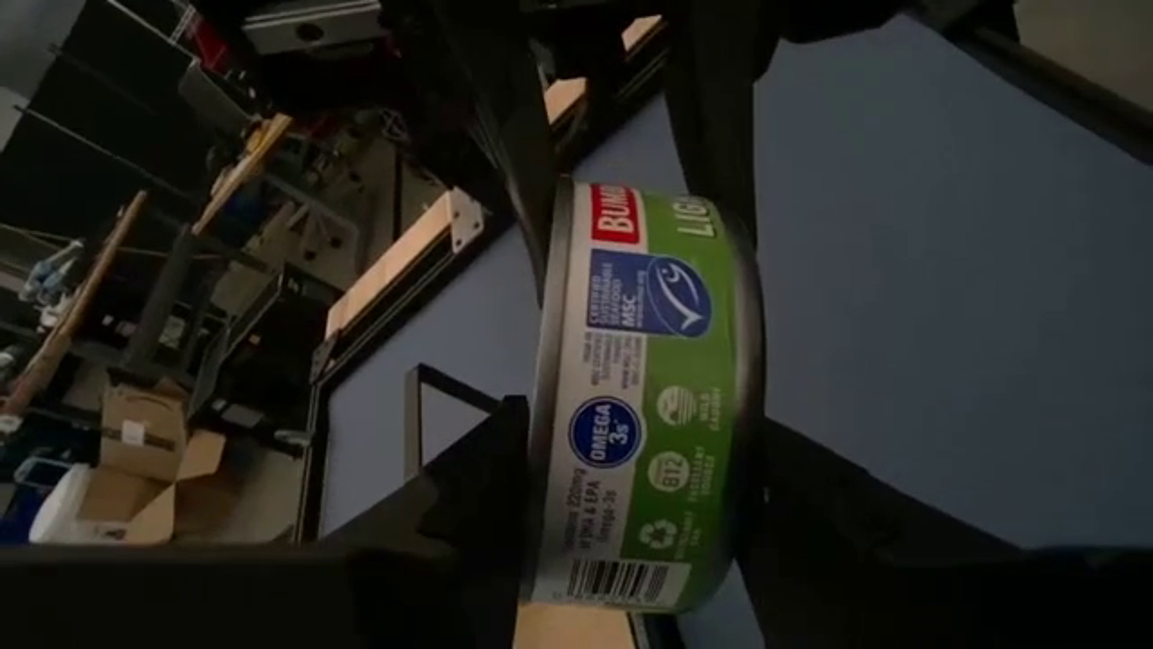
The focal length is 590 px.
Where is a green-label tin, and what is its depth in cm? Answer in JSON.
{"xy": [640, 388], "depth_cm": 9.0}
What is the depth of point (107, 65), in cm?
342.9
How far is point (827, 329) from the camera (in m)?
0.348
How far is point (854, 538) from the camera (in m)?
0.062
